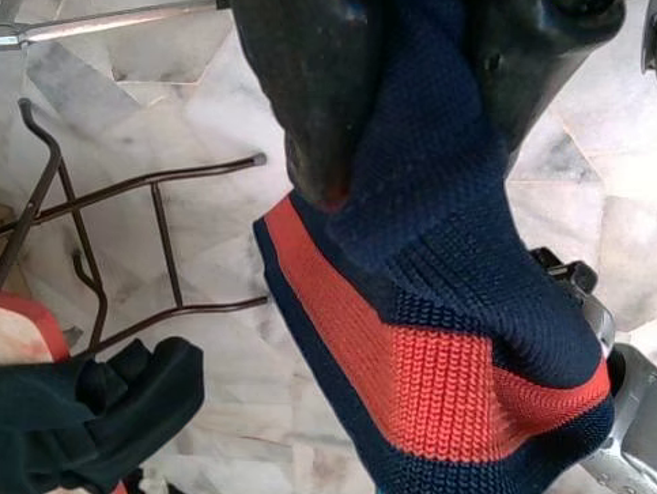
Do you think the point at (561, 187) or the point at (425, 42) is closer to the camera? The point at (425, 42) is nearer the lens.
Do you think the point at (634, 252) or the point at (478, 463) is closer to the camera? The point at (478, 463) is nearer the lens.
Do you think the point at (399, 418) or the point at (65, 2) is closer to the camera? The point at (399, 418) is nearer the lens.
